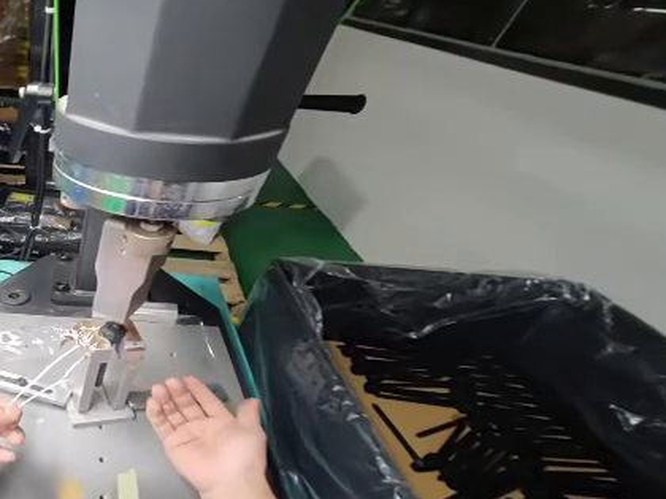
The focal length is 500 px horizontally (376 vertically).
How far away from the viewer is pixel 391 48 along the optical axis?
7.652ft

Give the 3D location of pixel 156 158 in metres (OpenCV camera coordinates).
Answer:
(-0.086, -0.068, 0.270)

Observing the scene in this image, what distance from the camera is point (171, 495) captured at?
473 millimetres

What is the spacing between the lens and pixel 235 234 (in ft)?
10.097

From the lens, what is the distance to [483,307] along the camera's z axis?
40.36 inches

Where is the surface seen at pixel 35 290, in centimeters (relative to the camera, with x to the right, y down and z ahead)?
(-42.0, 7.8, 68.5)

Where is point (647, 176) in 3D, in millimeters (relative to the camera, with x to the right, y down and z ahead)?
(980, -321, 2628)

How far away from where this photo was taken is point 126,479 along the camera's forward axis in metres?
0.465

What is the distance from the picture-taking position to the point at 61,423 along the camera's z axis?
19.10 inches

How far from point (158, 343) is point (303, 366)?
19.1 cm

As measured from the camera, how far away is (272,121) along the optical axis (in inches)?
11.94

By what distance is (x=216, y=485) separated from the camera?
1.440 ft

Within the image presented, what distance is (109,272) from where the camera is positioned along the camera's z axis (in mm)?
380
